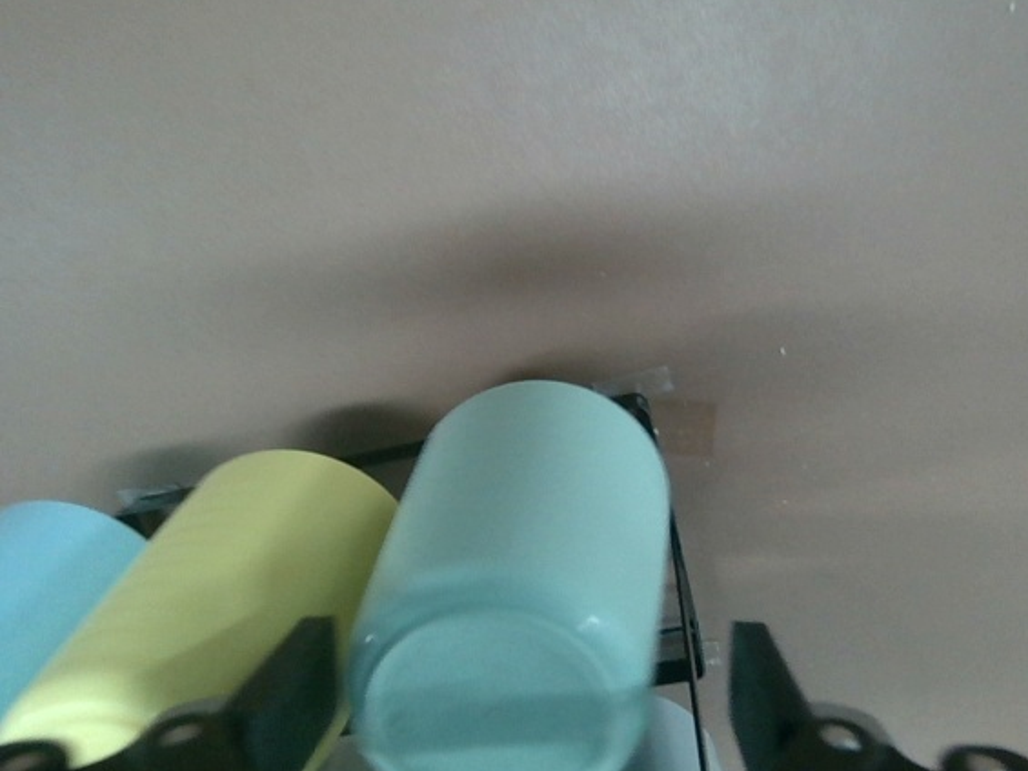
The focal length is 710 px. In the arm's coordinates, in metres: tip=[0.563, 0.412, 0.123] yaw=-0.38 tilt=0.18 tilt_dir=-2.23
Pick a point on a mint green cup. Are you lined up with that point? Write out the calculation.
Mint green cup: pixel (519, 590)
Where the gripper would land: (540, 640)
Offset right in the picture ≈ -0.001 m
Offset up in the picture ≈ 0.031 m
Picture right, in the arm's axes = (cos(yaw), sin(yaw)) = (cos(-0.38), sin(-0.38)) = (0.929, -0.371)
Picture up, in the arm's axes = (-sin(yaw), cos(yaw)) = (0.371, 0.929)
Move = offset right × picture right + offset up × picture up = -0.001 × (0.929, -0.371) + 0.031 × (0.371, 0.929) = (0.011, 0.029) m
Goal = tip + move = (0.563, 0.412) + (0.011, 0.029) = (0.574, 0.441) m
Distance to move = √(0.011² + 0.029²) = 0.031 m
Lined up (within 0.02 m)? 0.031 ≥ 0.02, so no
